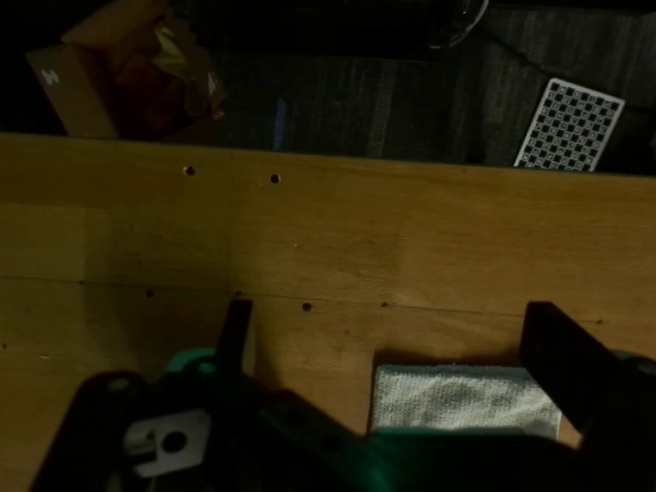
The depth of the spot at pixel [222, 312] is 0.50 metres.
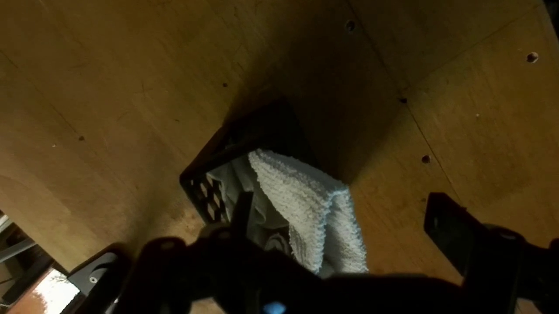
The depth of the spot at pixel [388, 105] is 0.32 metres.
